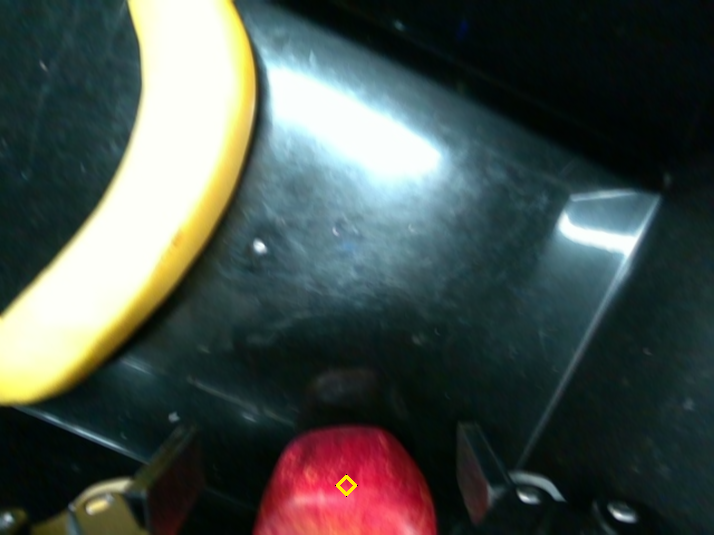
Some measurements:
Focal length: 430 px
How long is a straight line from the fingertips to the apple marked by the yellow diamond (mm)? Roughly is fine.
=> 22 millimeters.
